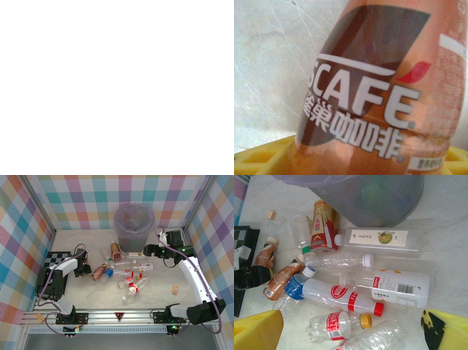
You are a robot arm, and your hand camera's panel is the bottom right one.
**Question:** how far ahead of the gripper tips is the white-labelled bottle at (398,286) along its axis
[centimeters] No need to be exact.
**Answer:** 15 centimeters in the pointing direction.

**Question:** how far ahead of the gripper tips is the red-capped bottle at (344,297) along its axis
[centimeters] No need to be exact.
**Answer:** 19 centimeters in the pointing direction.

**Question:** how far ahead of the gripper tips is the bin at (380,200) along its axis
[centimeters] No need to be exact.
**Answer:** 20 centimeters in the pointing direction.

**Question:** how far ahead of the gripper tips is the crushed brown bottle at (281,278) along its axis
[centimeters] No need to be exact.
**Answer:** 28 centimeters in the pointing direction.

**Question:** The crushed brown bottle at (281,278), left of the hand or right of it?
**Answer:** Left, judging by the image.

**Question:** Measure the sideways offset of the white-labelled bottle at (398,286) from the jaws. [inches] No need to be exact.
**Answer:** It comes to 3 inches right.

